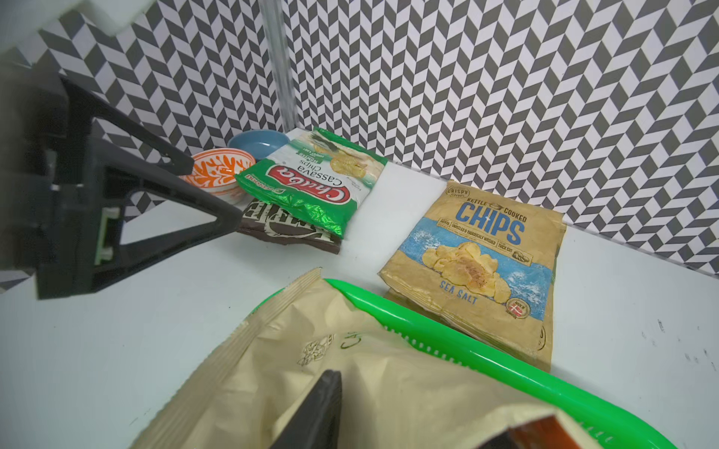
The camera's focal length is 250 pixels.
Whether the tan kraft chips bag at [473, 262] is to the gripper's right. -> Yes.
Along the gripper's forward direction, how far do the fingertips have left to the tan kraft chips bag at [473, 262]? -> Approximately 271 millimeters.
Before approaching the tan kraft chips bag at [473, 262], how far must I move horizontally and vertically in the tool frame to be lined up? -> Right: 149 millimeters, then down: 124 millimeters.
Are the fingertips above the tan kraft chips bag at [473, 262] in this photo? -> No.
